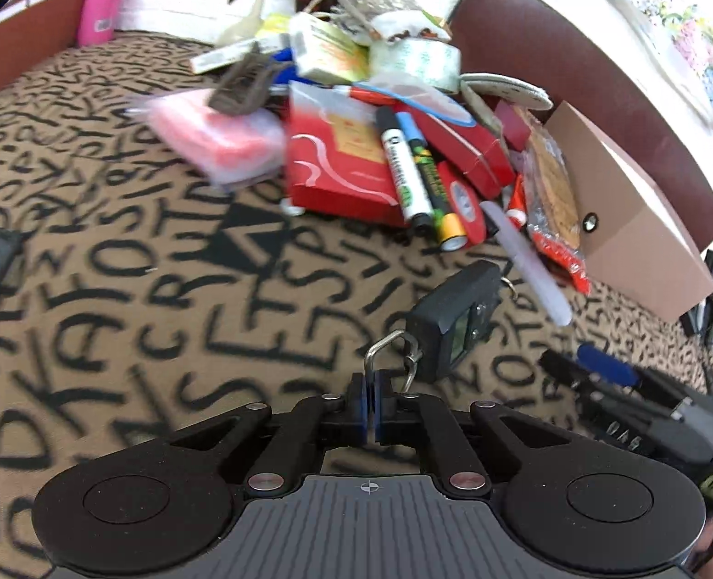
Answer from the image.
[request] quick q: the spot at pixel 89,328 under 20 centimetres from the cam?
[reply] yes
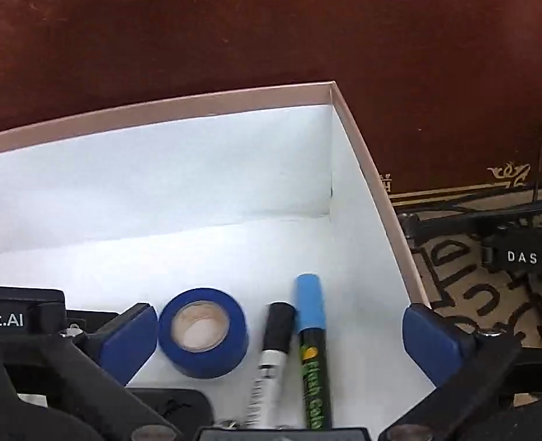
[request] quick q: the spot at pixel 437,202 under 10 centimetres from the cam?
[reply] no
